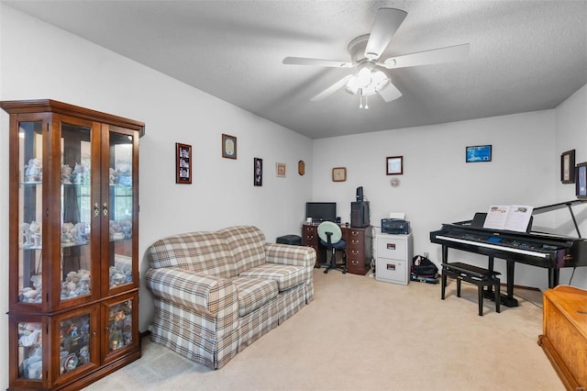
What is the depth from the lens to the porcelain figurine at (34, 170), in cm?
161.9
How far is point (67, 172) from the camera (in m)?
1.71
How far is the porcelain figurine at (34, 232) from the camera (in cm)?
161.6
